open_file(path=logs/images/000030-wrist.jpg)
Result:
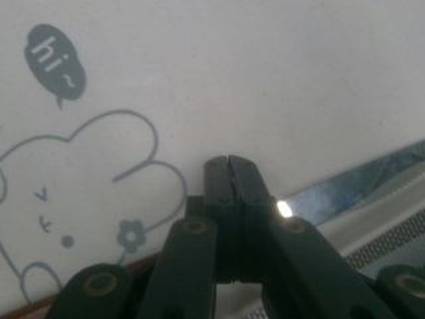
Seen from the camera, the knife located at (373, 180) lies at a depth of 122 millimetres.
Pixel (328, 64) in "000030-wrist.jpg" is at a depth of 122 millimetres.
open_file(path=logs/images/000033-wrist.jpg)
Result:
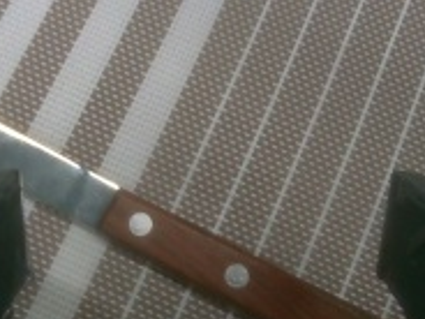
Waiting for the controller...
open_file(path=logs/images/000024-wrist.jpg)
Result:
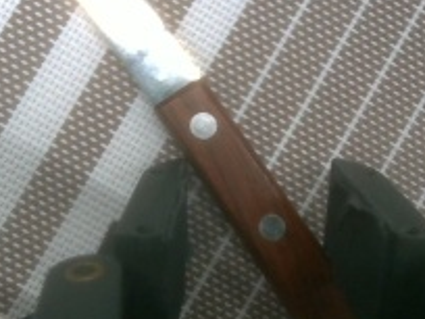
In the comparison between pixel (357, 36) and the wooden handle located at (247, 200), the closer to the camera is the wooden handle located at (247, 200).
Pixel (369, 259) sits 76 millimetres from the camera.
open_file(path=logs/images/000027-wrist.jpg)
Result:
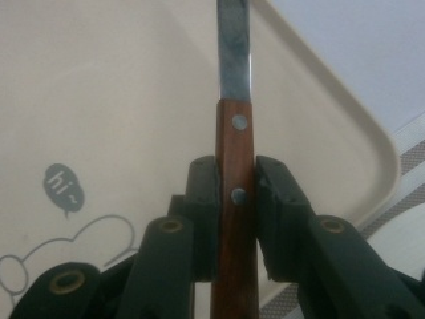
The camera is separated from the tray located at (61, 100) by 185 millimetres.
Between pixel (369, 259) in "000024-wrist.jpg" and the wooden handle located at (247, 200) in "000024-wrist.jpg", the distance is 28 millimetres.
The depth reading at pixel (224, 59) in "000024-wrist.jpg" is 115 millimetres.
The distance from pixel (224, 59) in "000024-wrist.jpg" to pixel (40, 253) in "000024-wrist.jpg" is 66 millimetres.
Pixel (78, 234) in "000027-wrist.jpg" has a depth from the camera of 163 millimetres.
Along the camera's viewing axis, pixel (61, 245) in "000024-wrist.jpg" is 112 millimetres out.
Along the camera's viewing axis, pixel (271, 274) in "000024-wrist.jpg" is 93 millimetres out.
